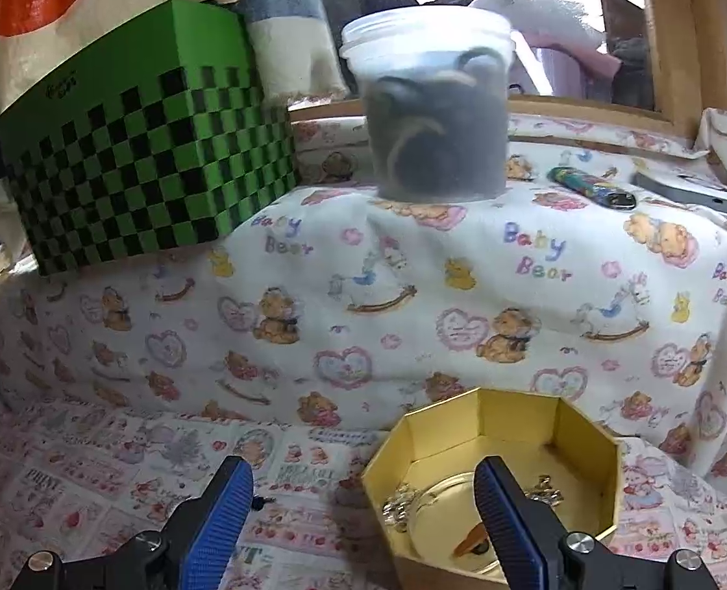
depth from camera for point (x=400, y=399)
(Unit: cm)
24.1

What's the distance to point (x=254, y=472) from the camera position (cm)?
22.7

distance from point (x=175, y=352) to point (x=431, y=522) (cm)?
20.4

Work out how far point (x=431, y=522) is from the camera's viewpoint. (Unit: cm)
17.9

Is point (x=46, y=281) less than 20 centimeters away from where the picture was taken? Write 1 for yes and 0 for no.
0

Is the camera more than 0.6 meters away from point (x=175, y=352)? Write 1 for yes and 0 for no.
0

